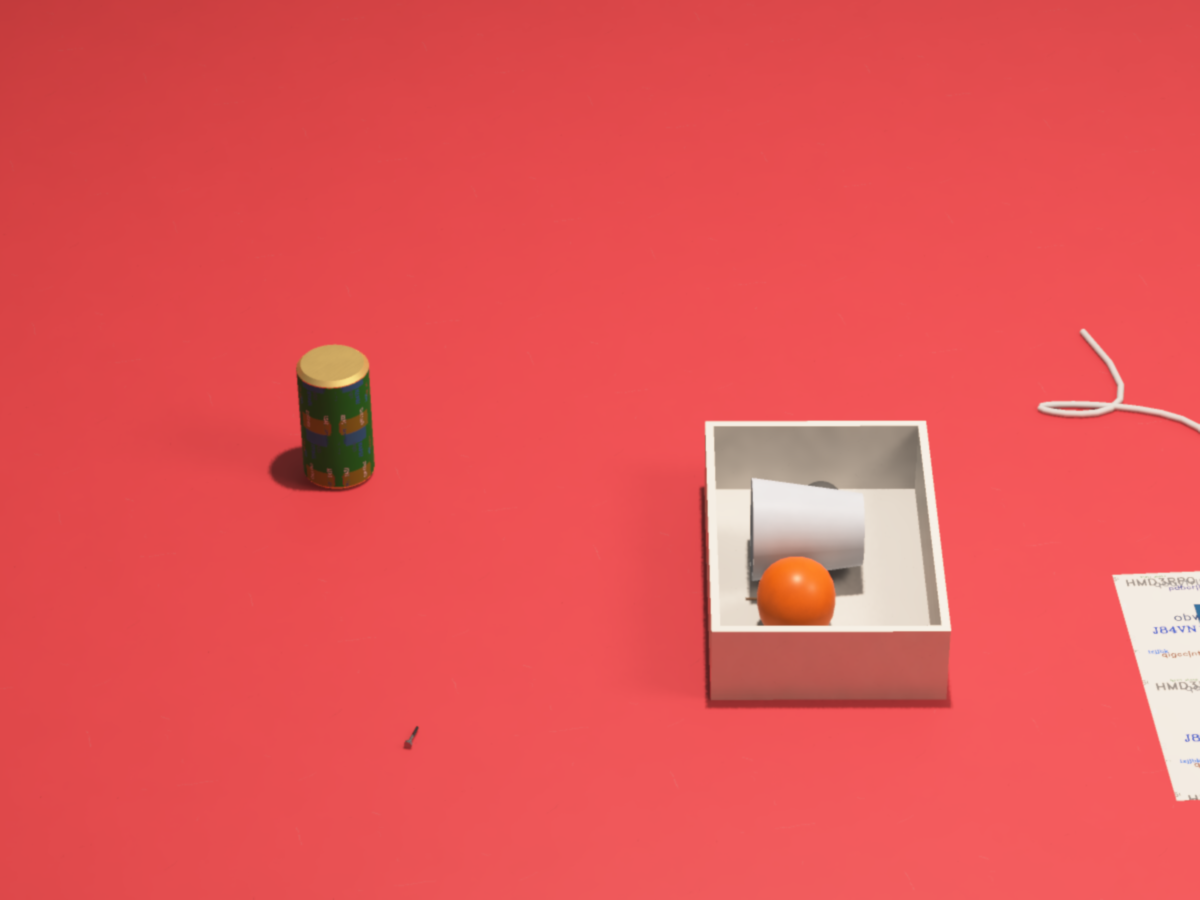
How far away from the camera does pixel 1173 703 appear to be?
286.8 centimetres

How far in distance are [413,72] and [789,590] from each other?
1068 mm

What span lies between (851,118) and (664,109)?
20.2 centimetres

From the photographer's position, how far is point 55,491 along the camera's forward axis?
122.93 inches

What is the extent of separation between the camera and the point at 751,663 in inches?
112.34

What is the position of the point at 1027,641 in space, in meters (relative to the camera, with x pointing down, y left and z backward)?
(0.166, -0.371, -2.937)

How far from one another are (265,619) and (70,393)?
1.332ft

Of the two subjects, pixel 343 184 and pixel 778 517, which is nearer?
pixel 778 517

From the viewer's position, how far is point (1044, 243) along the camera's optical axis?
11.308 ft

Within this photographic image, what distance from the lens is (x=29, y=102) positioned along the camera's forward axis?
12.109 feet

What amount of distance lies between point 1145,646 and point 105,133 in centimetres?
132.9

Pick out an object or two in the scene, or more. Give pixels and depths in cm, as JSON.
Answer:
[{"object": "can", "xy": [335, 416], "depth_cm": 306.7}]

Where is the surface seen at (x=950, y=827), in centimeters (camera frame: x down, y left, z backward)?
(30.6, -28.4, -274.7)

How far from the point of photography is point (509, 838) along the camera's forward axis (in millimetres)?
2741

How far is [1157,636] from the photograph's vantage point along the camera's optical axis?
2.940 m

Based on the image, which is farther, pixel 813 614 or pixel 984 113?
pixel 984 113

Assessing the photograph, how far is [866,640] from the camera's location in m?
2.838
